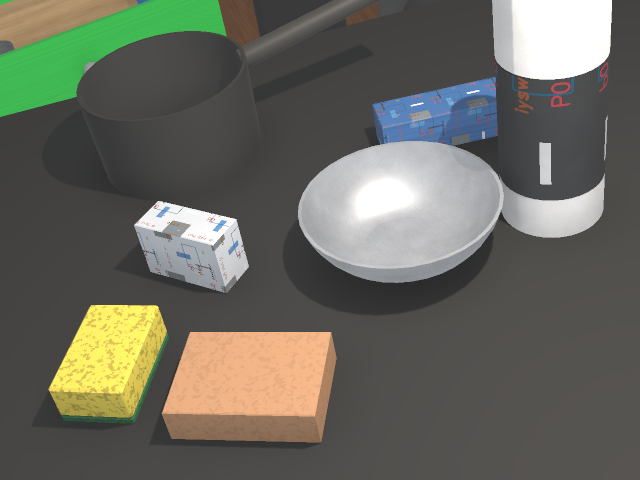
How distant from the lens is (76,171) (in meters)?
1.01

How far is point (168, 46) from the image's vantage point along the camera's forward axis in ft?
3.35

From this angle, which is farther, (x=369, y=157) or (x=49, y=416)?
(x=369, y=157)

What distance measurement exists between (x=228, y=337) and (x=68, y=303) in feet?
0.61

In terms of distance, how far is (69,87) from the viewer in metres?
1.71

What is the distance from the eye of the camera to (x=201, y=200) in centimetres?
93.8

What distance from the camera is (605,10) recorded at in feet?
2.30

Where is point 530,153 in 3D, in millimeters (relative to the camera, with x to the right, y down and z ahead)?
(168, -69, 771)

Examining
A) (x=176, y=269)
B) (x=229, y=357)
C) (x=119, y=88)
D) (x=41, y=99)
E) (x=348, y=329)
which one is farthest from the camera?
(x=41, y=99)

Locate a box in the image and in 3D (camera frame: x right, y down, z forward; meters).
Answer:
(252, 387), at (-0.049, 0.107, 0.698)

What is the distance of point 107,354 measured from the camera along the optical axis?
738 millimetres

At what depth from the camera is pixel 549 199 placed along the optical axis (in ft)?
2.60

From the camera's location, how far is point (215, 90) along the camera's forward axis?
1045 millimetres

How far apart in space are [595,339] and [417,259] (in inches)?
6.54

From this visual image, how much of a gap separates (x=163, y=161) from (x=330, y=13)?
22.6 cm

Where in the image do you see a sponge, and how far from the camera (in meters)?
(110,364), 0.729 meters

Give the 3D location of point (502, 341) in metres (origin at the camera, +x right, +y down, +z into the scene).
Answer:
(0.139, 0.078, 0.736)

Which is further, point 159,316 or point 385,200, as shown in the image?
point 385,200

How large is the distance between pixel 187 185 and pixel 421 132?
0.760ft
